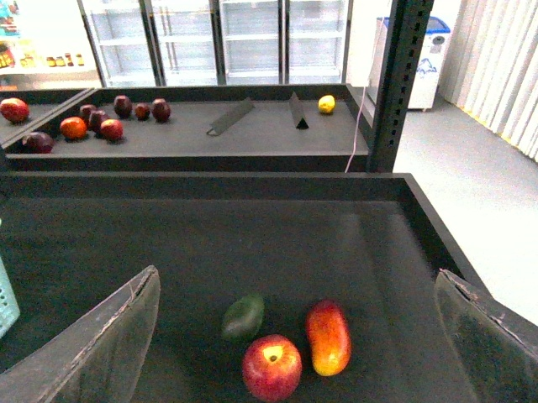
Give the along-axis distance from the fingertip plane to the red apple at <271, 367>. Measure in mm. No need to be exact.
~196 millimeters.
Should you shift left or right to be lined up with the dark green fruit at <245, 316>?
Left.
Relative to my fingertips, how far to the side is the red-orange-yellow mango at <328, 336> (mm)? No need to be exact.
Right 77 millimeters.
Please state the horizontal and vertical adjustment that aligns the gripper's axis with the red apple at <271, 367>. Measure in mm. No need to be exact.
Left 5 millimeters, then down 333 millimeters.
What distance along the pointing axis separates the jaws from the red-orange-yellow mango at <328, 336> (mm)? No need to be exact.
~249 millimeters.
What forward distance along the gripper's axis separates the fingertips from the dark green fruit at <245, 316> (mm)? No need to be exact.
~284 millimeters.
If I want the jaws centered on the dark green fruit at <245, 316> vertically in the wrist view, how far up or down do I go (mm)? No need to be exact.
Down 337 millimeters.
